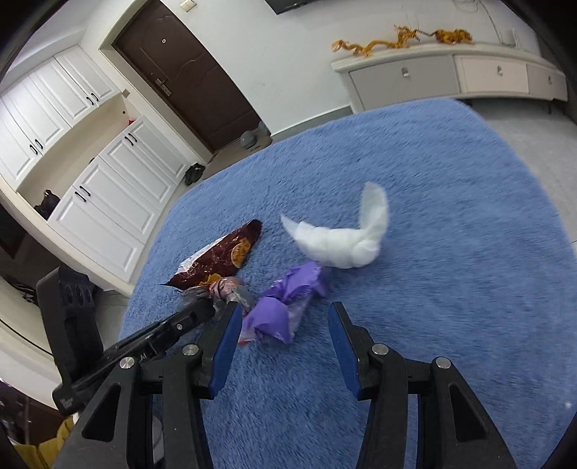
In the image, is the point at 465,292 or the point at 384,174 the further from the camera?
the point at 384,174

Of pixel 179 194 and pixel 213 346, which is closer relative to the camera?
pixel 213 346

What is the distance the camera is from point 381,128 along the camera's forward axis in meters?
0.217

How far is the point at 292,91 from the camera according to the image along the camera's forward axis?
110.4 centimetres

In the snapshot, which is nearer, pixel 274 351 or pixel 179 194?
pixel 274 351

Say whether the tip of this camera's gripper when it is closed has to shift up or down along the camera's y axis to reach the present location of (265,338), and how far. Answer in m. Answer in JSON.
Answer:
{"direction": "down", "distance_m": 0.027}

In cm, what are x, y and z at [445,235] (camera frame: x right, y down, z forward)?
(10.9, -1.1, 12.2)

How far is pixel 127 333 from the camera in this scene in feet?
0.864

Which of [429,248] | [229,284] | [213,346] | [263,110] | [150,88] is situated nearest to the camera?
[213,346]

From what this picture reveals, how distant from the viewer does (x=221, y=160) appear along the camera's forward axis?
1.941 m

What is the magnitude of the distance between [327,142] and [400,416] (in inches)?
11.07

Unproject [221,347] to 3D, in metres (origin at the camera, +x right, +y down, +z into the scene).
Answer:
(-0.026, 0.039, 0.082)

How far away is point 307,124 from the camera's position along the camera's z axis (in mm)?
1291

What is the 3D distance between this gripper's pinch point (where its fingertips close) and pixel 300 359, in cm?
3.5

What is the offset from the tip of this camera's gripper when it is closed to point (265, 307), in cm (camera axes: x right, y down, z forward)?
(-1.4, -0.1, 0.7)

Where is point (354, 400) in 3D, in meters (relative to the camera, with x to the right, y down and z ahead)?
(0.040, 0.085, 0.101)

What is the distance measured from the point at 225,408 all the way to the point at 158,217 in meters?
1.958

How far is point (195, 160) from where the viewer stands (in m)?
2.065

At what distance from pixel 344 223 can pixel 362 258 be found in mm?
50

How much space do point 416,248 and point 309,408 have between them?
0.124m

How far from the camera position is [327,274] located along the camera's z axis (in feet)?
0.517

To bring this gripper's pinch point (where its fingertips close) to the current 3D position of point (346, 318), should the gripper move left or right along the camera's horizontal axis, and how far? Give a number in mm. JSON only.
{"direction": "right", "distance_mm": 28}

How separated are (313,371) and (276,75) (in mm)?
1438

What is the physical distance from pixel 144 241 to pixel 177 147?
106.0 cm

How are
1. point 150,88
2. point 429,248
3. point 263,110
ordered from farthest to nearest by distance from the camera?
point 150,88
point 263,110
point 429,248

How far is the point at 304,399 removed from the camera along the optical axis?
115 millimetres

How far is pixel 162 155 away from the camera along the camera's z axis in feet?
5.790
